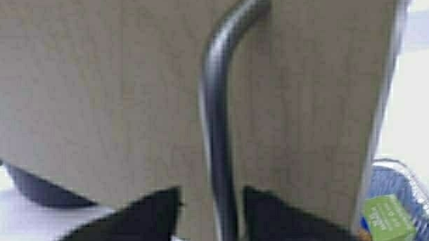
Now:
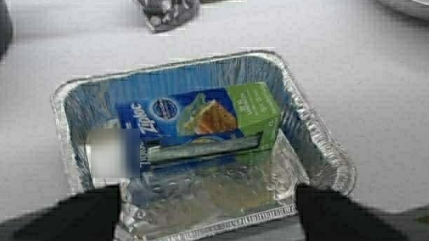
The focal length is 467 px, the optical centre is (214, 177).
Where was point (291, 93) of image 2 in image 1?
[422, 204]
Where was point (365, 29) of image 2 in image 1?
out of view
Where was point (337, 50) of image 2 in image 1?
out of view
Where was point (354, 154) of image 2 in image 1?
out of view
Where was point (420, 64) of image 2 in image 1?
out of view
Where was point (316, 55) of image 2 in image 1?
out of view
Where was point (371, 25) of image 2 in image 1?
out of view
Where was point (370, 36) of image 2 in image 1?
out of view
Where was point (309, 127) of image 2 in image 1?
out of view
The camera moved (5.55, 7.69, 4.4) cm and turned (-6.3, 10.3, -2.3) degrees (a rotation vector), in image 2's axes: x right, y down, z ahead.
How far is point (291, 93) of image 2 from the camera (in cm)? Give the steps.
In image 1: (422, 204)
Lens distortion: small
Without the rotation = (422, 204) rotated by (6.3, -10.3, 2.3) degrees = (328, 159)
Parallax in y = 159 - 93 = 66 px
Pixels from centre = 159 - 177 = -18 px
Depth = (focal length · move down - pixels from centre · move ahead) / parallax = (467 · 7.69 - (-18) · 4.4) / 66 = (3591.23 - (-79.2)) / 66 = 3670.43 / 66 = 55.6 cm
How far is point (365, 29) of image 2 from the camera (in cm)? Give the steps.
In image 1: out of view, so can't triangulate
Depth ≈ 73.4 cm
